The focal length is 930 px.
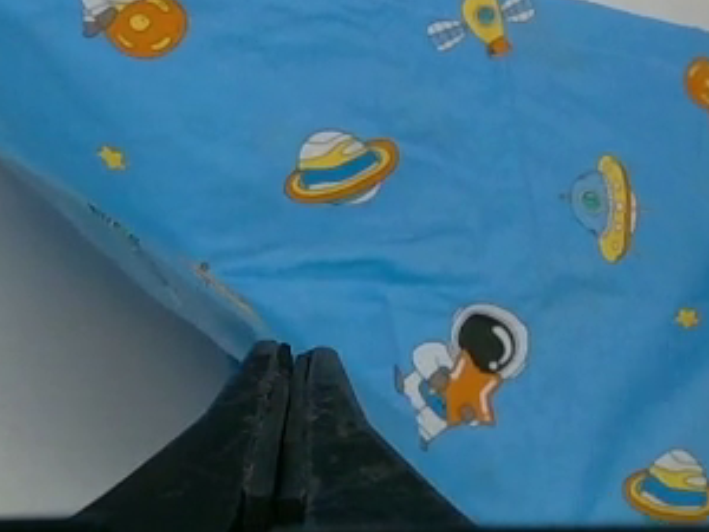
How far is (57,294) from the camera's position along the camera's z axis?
32.9 centimetres

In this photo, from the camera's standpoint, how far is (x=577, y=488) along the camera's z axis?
0.395m

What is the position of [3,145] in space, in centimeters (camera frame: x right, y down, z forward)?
(-12.9, -4.4, 33.5)

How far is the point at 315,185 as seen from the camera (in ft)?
1.267

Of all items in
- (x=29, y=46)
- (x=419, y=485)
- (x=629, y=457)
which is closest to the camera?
(x=419, y=485)

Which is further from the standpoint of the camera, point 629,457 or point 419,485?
point 629,457

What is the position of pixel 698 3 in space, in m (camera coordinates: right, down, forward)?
(0.198, -0.151, 0.534)

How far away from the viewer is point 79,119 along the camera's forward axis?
35.1 centimetres

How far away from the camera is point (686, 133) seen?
19.38 inches

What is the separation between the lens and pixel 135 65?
14.55 inches

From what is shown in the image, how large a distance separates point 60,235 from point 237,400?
0.787ft

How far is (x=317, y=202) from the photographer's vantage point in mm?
384

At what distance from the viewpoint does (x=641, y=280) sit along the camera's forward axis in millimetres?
447

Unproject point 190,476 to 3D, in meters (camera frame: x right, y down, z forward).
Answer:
(-0.016, 0.021, 0.091)

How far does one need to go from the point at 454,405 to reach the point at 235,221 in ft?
0.385

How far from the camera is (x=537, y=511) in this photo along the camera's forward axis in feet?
1.259

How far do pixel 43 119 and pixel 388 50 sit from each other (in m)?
0.162

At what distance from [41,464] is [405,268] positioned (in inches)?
6.53

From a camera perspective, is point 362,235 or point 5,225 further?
point 362,235

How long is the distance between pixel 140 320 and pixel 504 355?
6.18 inches

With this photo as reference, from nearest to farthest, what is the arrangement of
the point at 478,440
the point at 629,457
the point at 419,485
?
the point at 419,485
the point at 478,440
the point at 629,457

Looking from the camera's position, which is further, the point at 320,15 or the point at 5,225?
the point at 320,15

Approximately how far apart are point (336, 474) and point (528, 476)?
31.2 centimetres
